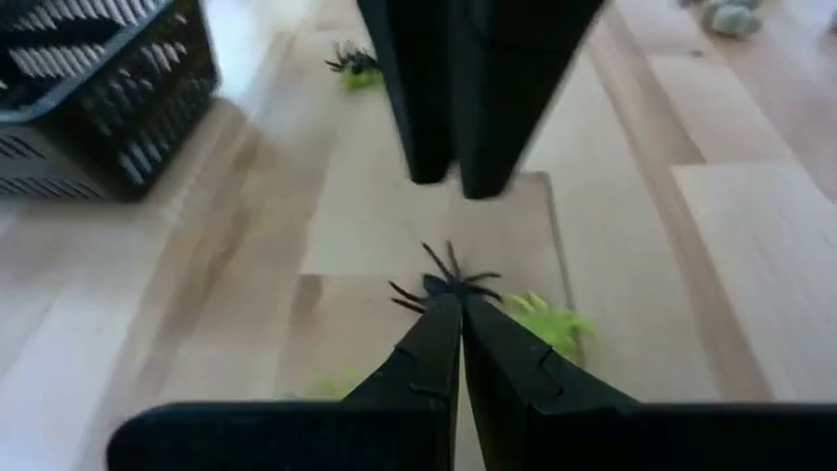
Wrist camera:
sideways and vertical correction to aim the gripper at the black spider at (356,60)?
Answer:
Correction is 0.044 meters to the left and 0.067 meters up.
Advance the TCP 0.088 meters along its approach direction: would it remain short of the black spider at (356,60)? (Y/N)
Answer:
Y
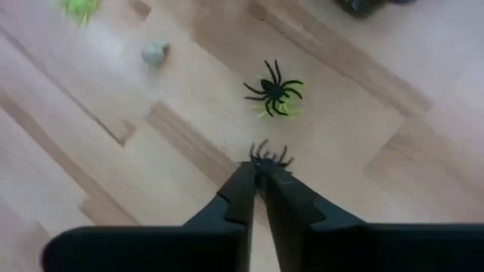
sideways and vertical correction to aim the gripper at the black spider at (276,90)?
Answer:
Correction is 0.011 meters to the right and 0.028 meters up.
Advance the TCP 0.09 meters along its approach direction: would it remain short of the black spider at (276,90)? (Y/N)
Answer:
N
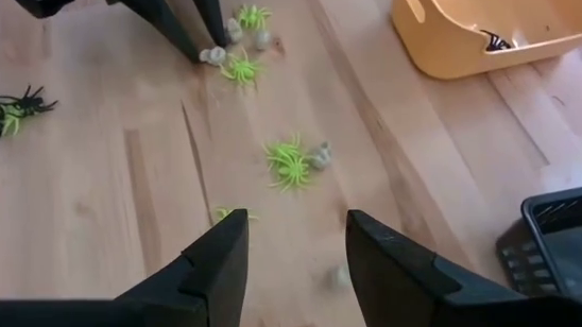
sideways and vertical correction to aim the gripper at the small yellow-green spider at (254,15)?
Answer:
Correction is 0.025 meters to the left and 0.075 meters up.
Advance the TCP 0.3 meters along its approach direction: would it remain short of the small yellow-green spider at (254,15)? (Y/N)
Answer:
N
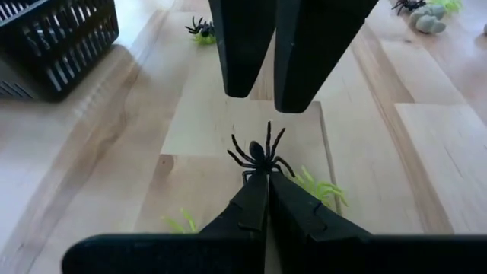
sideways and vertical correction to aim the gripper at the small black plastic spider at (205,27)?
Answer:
Correction is 0.043 meters to the left and 0.072 meters up.
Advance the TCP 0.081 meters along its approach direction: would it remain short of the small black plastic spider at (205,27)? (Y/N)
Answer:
Y
